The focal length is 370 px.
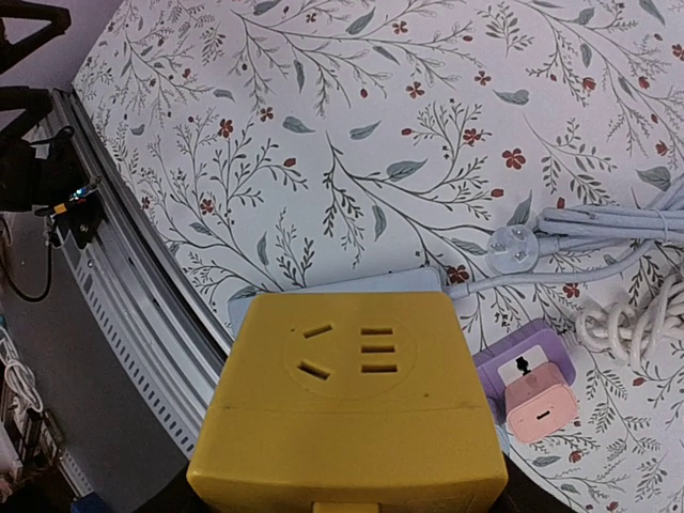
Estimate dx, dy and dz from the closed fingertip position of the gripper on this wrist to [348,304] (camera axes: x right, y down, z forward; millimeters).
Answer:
(0, -39, 5)

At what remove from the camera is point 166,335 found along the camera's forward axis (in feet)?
1.168

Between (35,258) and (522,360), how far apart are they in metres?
0.679

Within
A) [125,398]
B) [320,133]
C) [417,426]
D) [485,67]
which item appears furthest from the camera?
[125,398]

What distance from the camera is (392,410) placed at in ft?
0.217

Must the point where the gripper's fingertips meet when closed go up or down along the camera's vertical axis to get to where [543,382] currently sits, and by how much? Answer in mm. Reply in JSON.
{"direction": "down", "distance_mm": 23}

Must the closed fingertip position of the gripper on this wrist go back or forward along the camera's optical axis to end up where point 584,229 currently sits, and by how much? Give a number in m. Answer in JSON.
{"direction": "forward", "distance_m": 0.104}

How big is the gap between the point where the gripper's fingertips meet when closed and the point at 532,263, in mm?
182

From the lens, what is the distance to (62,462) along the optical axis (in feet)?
1.598

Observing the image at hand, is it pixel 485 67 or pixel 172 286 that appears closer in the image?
pixel 485 67

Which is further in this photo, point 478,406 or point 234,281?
point 234,281

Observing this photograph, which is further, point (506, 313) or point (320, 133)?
point (320, 133)

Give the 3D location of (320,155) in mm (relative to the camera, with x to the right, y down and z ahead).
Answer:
(-19, -81, 292)

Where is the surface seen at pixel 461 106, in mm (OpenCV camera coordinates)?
(90, -113, 253)

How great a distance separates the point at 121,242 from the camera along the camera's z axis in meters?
0.378

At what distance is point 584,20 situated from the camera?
213 millimetres

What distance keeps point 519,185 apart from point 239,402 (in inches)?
9.57

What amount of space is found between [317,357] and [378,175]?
0.709 feet

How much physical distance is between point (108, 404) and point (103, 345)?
0.290 ft

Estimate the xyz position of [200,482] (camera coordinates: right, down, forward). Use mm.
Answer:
(-26, 41, 54)

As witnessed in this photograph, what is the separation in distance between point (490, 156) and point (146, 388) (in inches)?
16.87

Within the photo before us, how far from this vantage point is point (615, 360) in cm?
21.9

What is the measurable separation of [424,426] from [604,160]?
25.9 cm

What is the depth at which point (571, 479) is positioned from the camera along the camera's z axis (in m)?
0.228

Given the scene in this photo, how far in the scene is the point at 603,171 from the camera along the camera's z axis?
219 mm

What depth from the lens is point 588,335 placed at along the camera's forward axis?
208 mm

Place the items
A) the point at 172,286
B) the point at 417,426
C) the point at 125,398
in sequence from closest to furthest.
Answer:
1. the point at 417,426
2. the point at 172,286
3. the point at 125,398
